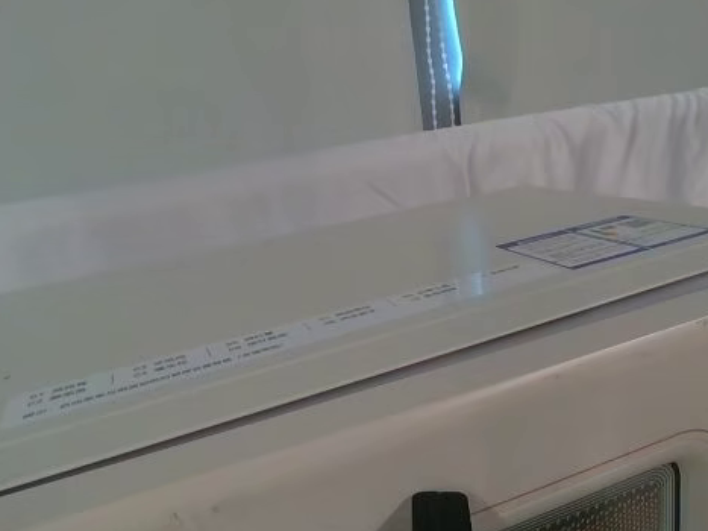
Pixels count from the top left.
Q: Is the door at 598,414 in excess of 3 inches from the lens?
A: yes
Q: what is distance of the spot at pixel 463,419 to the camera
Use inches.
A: about 6.9 inches
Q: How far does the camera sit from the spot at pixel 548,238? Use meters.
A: about 0.328 meters
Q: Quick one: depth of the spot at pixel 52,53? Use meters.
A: about 0.685 meters
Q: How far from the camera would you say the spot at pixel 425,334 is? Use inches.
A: about 8.5 inches
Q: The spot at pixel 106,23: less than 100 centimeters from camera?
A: yes
